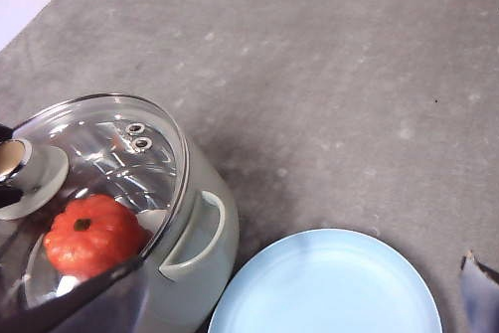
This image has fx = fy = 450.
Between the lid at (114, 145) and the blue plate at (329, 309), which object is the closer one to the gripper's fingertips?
the blue plate
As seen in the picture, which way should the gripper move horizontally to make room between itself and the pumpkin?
right
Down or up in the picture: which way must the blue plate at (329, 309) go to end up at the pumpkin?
up
